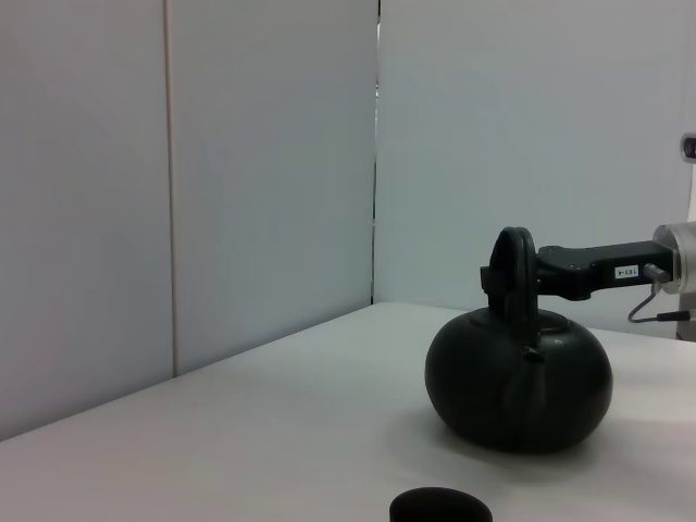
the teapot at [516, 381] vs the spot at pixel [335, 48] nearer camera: The teapot at [516, 381].
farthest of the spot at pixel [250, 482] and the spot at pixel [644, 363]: The spot at pixel [644, 363].
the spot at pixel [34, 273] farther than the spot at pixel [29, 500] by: 97 mm.
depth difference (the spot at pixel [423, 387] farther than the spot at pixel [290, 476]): 169 mm.
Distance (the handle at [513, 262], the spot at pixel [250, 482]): 227 mm.
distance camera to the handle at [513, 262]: 455 mm.
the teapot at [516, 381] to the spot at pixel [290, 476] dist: 159 mm.
